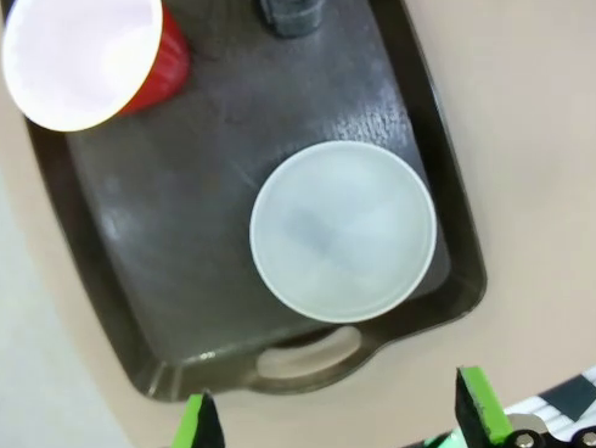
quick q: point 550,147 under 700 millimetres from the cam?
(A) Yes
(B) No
(A)
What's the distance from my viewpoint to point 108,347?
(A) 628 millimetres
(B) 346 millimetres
(B)
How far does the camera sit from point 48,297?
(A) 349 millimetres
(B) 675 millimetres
(A)
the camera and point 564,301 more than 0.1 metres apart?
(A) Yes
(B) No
(A)
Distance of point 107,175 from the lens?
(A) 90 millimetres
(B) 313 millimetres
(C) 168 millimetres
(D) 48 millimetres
(B)
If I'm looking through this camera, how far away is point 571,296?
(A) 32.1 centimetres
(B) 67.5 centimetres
(A)
